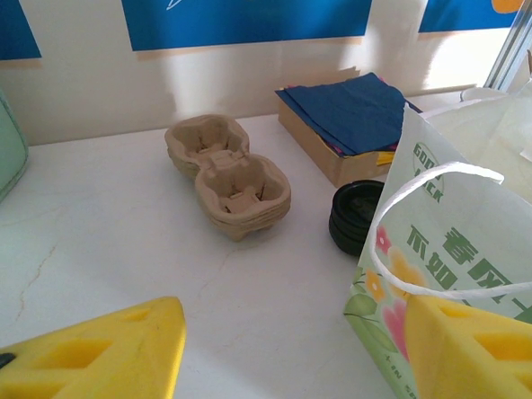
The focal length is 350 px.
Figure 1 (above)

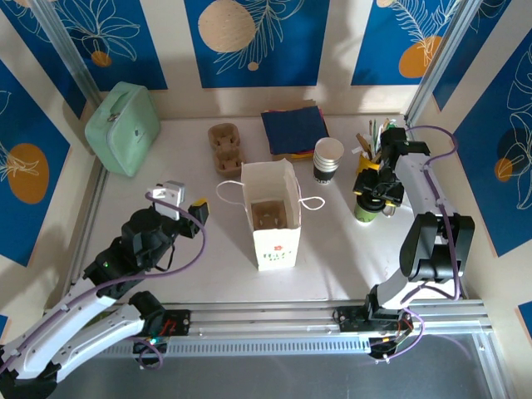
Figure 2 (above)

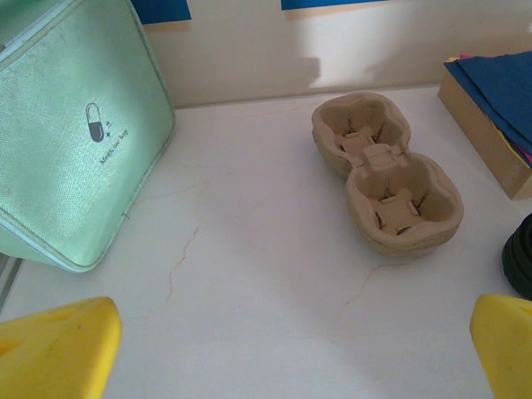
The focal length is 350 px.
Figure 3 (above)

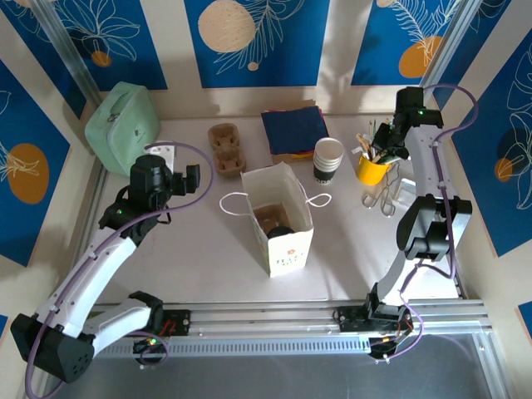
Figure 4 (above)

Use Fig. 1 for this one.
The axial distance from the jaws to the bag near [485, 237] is 3 inches.
